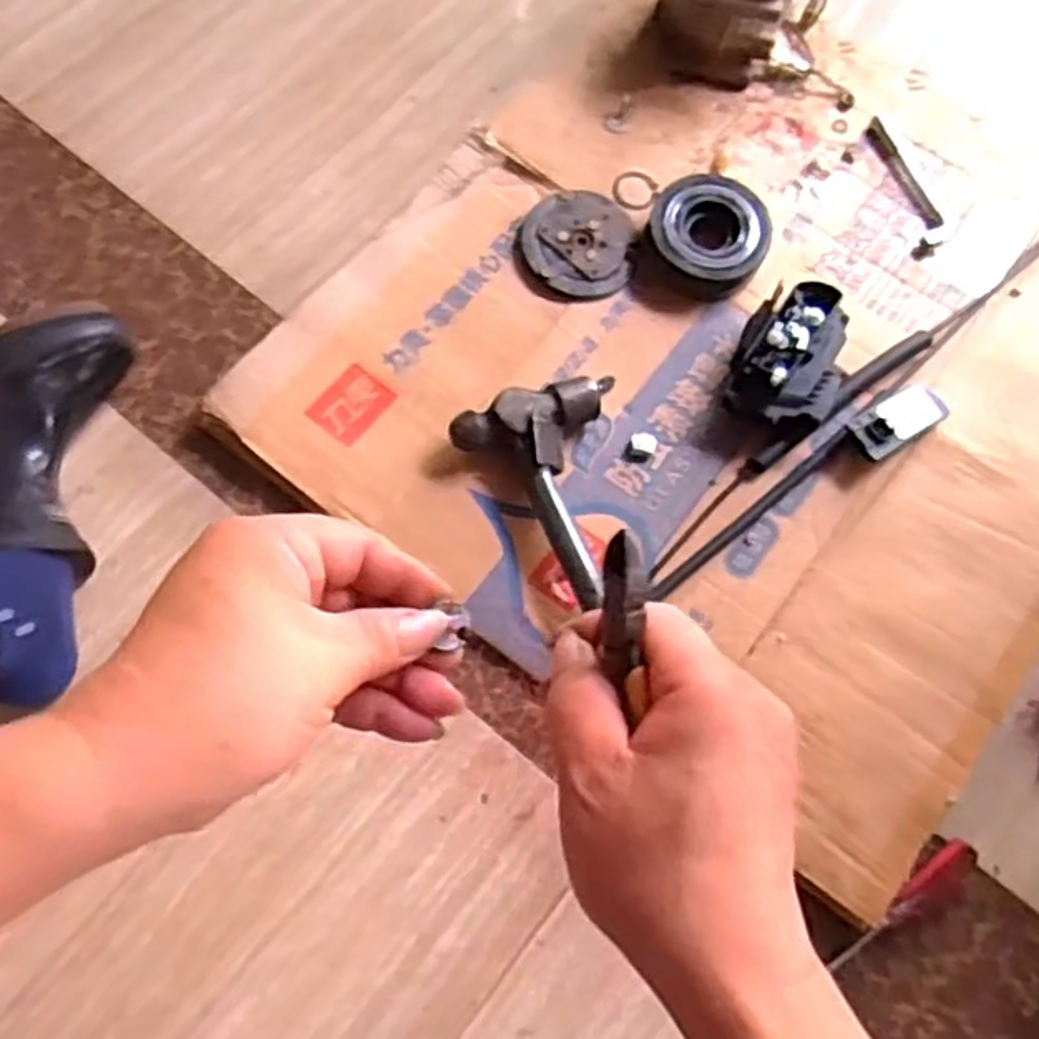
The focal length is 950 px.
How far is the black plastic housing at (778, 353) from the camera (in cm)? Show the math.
Endpoints: (779, 286), (779, 425)
Actual size: about 11.3 cm
Apparent size = 425 - 286 = 139 px
Distance = focal length * actual size / apparent size = 950 * 11.3 / 139 = 77.2 cm
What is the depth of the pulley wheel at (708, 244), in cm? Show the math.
Endpoints: (645, 234), (771, 234)
Actual size: about 11.0 cm
Apparent size = 771 - 645 = 126 px
Distance = focal length * actual size / apparent size = 950 * 11.0 / 126 = 82.9 cm
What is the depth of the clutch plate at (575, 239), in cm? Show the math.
Endpoints: (515, 240), (634, 240)
Actual size: about 10.4 cm
Apparent size = 634 - 515 = 119 px
Distance = focal length * actual size / apparent size = 950 * 10.4 / 119 = 83.0 cm
